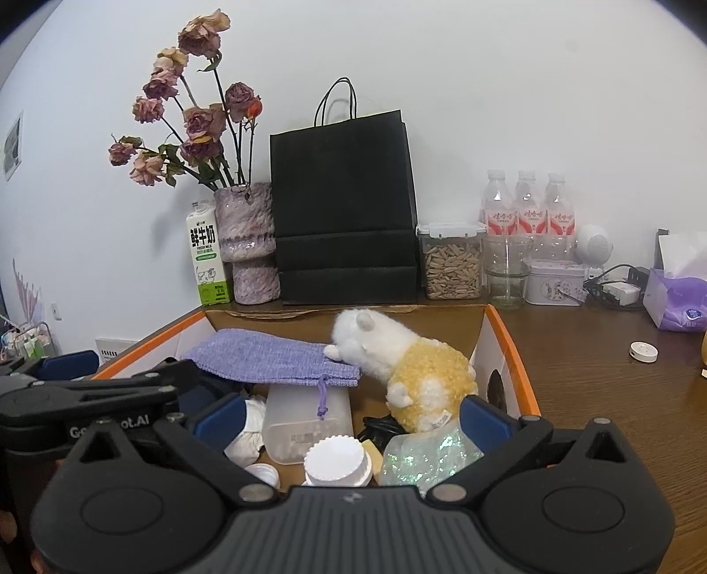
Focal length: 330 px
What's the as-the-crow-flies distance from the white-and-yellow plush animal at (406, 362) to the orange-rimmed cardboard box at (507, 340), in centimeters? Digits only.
7.8
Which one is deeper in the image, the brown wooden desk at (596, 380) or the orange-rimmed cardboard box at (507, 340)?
brown wooden desk
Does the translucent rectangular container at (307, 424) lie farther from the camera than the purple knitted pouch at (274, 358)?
No.
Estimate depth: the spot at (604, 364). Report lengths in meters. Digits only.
0.289
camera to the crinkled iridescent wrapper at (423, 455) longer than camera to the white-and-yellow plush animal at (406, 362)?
No.
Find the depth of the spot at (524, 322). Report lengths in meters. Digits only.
0.423
